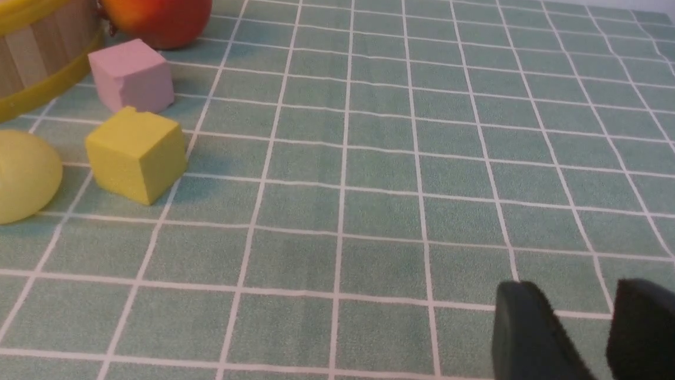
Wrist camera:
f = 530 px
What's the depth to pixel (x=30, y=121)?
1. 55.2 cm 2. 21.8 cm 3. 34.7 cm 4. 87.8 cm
3

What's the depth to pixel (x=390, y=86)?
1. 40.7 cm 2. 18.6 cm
1

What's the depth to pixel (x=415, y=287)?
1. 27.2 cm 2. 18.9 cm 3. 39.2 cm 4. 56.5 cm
1

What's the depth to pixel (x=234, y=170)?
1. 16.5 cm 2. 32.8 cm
2

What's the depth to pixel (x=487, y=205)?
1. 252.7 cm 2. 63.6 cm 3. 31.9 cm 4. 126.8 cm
3

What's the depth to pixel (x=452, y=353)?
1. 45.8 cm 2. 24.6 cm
2

